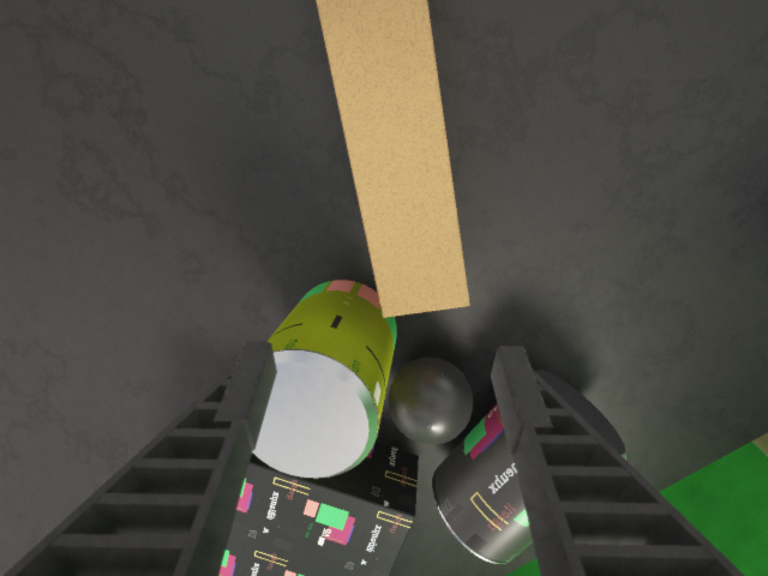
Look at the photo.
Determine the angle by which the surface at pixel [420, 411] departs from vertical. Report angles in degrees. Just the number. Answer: 67
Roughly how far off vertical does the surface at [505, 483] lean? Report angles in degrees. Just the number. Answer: 57
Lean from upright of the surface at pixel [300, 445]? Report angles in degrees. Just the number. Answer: 90
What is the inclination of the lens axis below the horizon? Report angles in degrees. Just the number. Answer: 69
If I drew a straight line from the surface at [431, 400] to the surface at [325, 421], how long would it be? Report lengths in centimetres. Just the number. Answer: 8.0
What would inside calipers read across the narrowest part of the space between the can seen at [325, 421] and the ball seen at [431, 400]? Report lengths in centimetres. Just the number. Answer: 0.7
